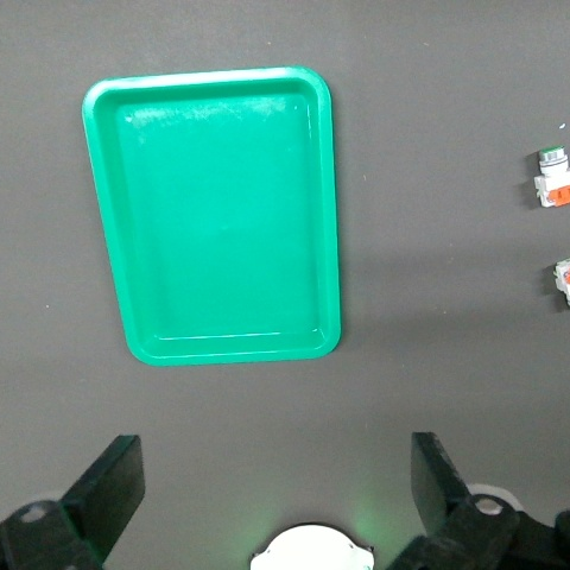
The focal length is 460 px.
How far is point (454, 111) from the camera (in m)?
0.508
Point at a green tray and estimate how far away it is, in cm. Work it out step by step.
Pixel: (214, 213)
Edge pixels: (205, 73), (223, 362)
Span in pixels = sqrt((223 - 205)**2 + (362 - 73)**2) = 290 px
Real span ~ 33.2 cm
Distance = focal length * real span / span in pixels = 460 * 33.2 / 290 = 52.7 cm
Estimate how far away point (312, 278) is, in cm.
56.7
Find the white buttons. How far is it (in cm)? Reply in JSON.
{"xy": [558, 179], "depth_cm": 50.4}
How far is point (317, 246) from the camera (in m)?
0.544
